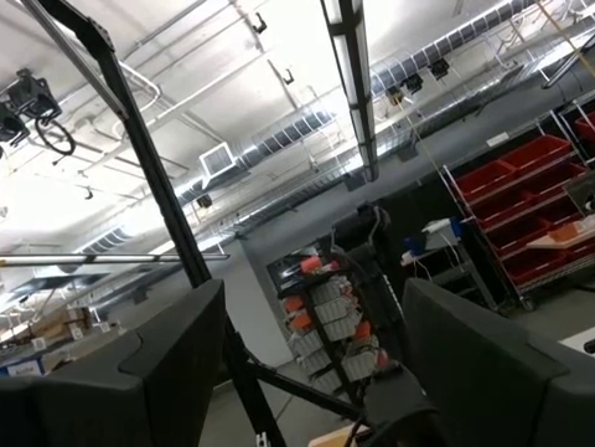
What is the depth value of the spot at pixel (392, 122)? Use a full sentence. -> From the lens, the spot at pixel (392, 122) is about 435.0 cm away.
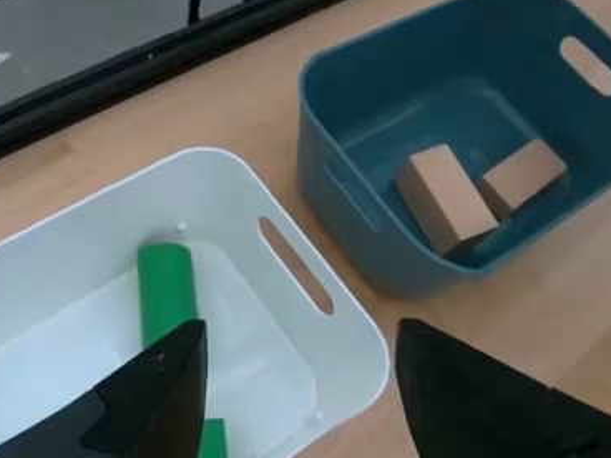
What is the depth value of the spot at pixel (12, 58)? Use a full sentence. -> From the lens, the spot at pixel (12, 58) is about 142.6 cm away.
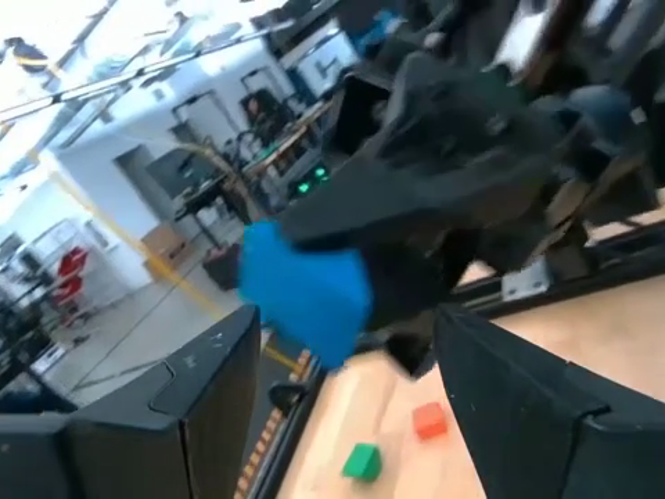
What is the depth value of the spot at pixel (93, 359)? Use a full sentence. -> From the lens, the spot at pixel (93, 359) is about 451.9 cm away.
